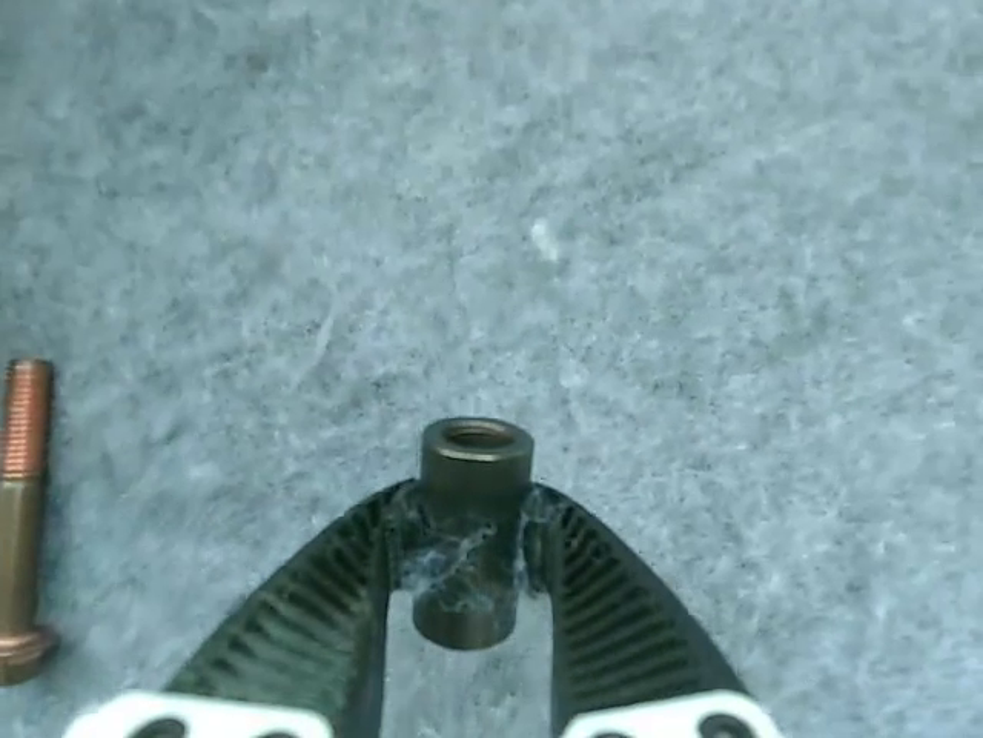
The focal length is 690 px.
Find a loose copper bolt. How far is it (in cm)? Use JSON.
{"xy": [19, 509], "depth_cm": 16.4}
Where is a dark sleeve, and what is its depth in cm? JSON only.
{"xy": [478, 463], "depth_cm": 10.5}
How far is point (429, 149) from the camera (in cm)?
15.6
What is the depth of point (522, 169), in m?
0.15
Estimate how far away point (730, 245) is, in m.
0.15
